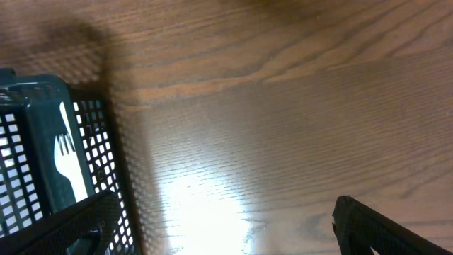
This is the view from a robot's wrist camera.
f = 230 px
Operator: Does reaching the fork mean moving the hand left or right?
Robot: left
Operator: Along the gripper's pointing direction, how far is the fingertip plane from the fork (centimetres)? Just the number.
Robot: 16
